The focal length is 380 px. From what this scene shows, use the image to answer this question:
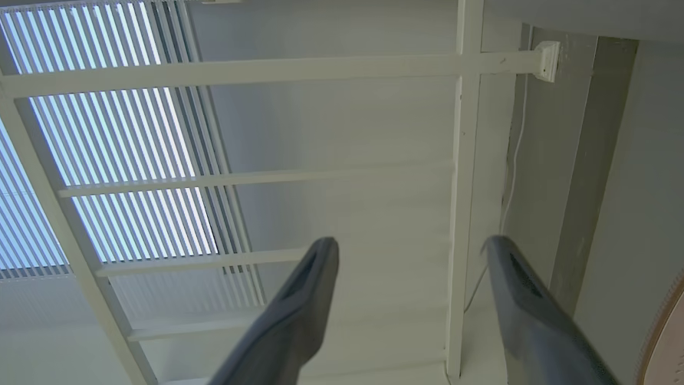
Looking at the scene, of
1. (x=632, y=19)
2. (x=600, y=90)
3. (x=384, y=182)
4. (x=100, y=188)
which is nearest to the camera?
(x=632, y=19)

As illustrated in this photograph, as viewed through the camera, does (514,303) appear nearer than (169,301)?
Yes

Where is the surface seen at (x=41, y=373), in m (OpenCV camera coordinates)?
(-0.945, 0.572, 1.249)

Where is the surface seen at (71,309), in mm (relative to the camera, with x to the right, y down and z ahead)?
(-853, 374, 1274)

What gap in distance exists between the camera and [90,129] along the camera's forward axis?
882mm

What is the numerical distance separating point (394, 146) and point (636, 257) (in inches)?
24.95

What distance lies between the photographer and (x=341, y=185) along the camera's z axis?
1.06 metres

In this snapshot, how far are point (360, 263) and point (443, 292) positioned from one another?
0.28 meters

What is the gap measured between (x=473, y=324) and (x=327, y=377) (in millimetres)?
462

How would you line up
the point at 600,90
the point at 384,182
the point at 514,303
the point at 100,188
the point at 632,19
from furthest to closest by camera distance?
the point at 384,182
the point at 100,188
the point at 600,90
the point at 632,19
the point at 514,303

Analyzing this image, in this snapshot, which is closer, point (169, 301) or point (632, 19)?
point (632, 19)

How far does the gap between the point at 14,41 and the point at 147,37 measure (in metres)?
0.26

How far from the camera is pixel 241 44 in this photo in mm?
954

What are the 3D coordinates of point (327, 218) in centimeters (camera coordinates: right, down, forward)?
(-3.8, 7.8, 112.4)

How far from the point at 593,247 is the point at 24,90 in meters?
1.12

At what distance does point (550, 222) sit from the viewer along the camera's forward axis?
72.9 centimetres

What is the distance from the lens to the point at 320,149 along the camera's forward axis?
1.04 meters

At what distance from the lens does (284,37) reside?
94.6cm

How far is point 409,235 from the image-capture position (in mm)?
1141

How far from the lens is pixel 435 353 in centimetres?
101.6

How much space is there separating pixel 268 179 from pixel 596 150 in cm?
63.6

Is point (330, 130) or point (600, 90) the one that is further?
point (330, 130)

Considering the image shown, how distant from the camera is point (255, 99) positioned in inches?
39.01
